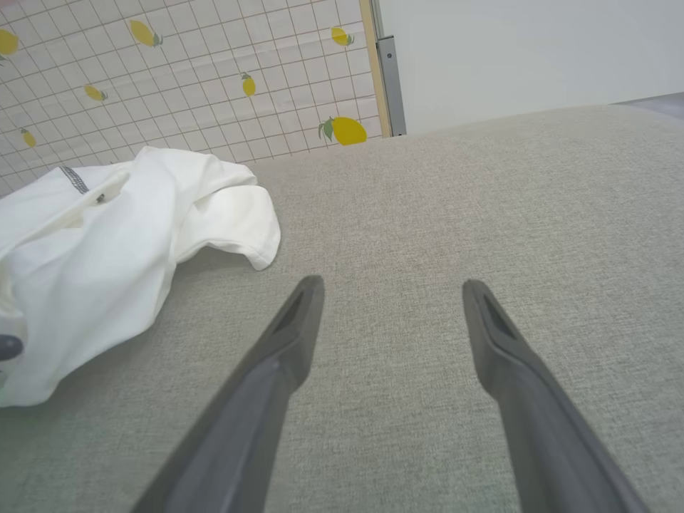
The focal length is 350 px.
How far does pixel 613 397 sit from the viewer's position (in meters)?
0.133

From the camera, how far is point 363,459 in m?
0.140

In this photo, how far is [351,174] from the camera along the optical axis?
12.82 inches

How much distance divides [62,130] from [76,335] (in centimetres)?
93.6

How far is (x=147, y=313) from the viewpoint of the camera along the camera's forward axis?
0.205 meters

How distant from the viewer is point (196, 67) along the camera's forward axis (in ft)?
2.538

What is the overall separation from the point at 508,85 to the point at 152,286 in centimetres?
101.5

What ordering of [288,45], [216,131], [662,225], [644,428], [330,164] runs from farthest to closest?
1. [216,131]
2. [288,45]
3. [330,164]
4. [662,225]
5. [644,428]

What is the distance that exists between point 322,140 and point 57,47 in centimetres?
57.5

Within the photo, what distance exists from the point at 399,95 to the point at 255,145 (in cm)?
39.9

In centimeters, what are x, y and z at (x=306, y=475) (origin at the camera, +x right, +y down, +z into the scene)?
(-1.4, 8.7, 14.0)

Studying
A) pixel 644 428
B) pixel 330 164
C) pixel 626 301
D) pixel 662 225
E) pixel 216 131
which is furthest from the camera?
pixel 216 131

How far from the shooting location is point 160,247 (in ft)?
0.693

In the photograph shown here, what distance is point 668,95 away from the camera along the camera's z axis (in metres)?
0.885

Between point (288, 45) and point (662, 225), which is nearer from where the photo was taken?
point (662, 225)

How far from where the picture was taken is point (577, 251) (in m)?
0.193

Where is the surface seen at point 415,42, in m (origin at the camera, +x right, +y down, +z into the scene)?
(0.184, -0.538, 0.858)

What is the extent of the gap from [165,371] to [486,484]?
0.534ft

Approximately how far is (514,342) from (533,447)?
2.4 centimetres

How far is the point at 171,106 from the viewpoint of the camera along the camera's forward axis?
829mm

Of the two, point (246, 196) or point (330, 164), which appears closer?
point (246, 196)

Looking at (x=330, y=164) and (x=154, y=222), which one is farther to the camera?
(x=330, y=164)

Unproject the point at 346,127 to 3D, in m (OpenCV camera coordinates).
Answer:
(0.013, -0.304, 0.834)
